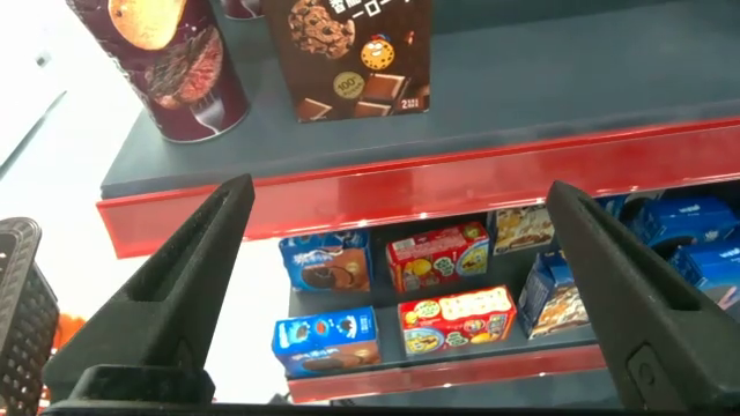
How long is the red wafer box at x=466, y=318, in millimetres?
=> 141
